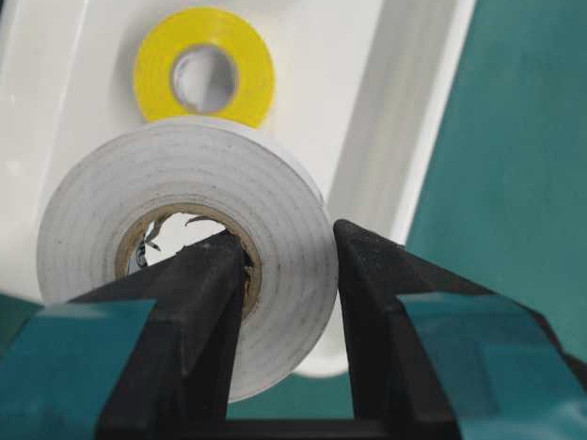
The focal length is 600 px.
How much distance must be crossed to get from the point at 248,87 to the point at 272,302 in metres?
0.192

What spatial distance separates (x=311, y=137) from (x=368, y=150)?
0.107 ft

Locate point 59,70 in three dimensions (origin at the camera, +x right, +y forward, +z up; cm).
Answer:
(-13.0, 33.0, 8.3)

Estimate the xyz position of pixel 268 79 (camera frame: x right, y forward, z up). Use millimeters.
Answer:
(-13, 315, 74)

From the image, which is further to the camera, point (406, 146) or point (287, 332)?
point (406, 146)

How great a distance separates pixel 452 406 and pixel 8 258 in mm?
304

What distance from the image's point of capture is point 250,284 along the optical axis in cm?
14.7

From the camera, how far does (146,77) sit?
0.315 meters

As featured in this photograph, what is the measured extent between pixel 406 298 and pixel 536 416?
33mm

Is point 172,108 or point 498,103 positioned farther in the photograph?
point 498,103

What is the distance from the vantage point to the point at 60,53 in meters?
0.328

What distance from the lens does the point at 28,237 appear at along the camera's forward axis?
1.101 feet

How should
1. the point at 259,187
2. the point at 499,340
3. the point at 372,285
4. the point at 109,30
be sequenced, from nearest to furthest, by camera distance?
the point at 499,340 < the point at 372,285 < the point at 259,187 < the point at 109,30

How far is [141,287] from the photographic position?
106 mm

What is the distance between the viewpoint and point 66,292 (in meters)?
0.143

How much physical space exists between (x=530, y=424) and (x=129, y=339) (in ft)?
0.183

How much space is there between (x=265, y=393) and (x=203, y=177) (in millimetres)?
242

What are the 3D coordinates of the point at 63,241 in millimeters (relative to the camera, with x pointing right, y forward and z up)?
(-54, 139, -5)

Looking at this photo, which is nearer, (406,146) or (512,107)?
(406,146)

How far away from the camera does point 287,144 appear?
1.113 feet

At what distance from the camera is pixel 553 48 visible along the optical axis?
0.338 m

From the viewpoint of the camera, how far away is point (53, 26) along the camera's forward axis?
320 millimetres

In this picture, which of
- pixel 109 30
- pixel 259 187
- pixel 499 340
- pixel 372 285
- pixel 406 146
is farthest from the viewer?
pixel 109 30
